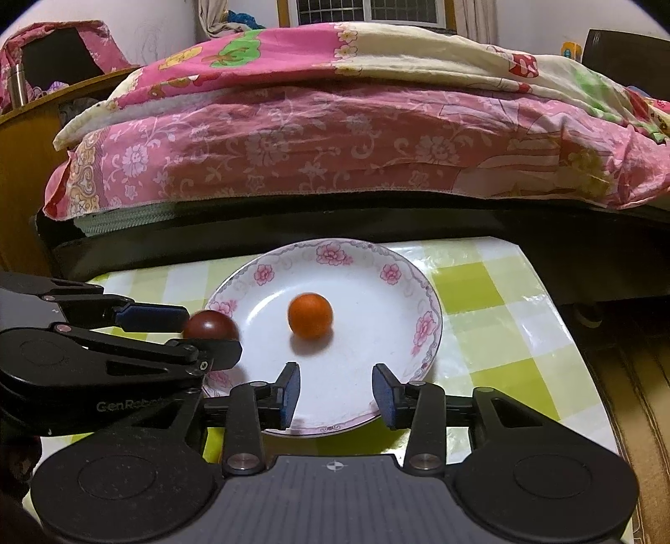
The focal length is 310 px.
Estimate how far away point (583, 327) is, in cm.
55.0
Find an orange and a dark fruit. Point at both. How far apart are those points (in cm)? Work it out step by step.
Orange: at (311, 316), depth ≈ 22.4 cm
Dark fruit: at (210, 325), depth ≈ 18.3 cm
Gap in the image plane ≈ 6.1 cm
Depth gap = 22.4 − 18.3 = 4.1 cm
Distance = √(gap in the image plane² + depth gap²) = √(6.1² + 4.1²) = 7.3 cm
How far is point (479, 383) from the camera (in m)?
0.197
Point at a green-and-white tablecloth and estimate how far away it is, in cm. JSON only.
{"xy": [494, 301], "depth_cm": 24.5}
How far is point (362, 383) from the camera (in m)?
0.205
